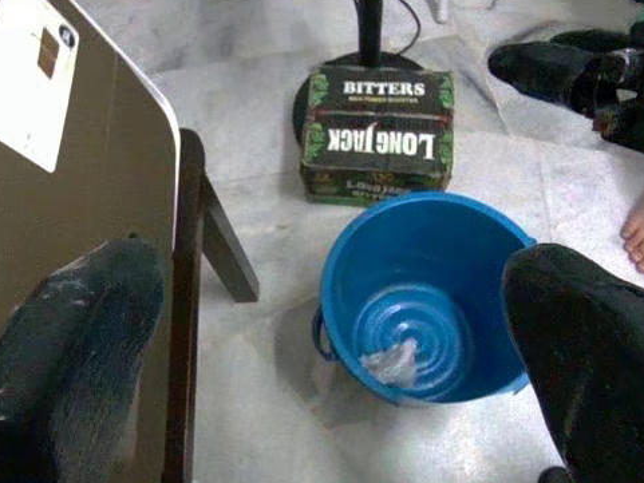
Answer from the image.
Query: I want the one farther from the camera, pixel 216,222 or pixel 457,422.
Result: Pixel 457,422
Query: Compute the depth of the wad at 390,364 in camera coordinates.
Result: Roughly 81.4 centimetres
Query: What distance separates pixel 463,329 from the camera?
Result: Roughly 84.2 centimetres
